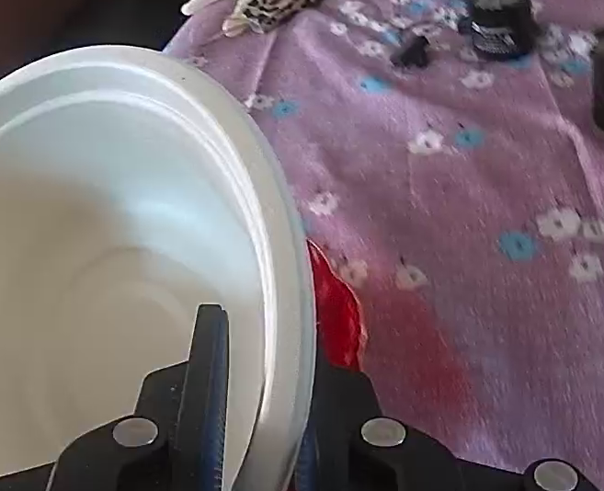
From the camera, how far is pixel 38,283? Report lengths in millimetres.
168 millimetres
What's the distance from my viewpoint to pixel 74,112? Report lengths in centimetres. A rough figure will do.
14 centimetres
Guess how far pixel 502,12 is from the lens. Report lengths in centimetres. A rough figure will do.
41 centimetres
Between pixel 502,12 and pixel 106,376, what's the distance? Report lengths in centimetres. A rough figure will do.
40 centimetres
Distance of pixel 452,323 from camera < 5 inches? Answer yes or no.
No
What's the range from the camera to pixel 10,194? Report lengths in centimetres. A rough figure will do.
16 centimetres
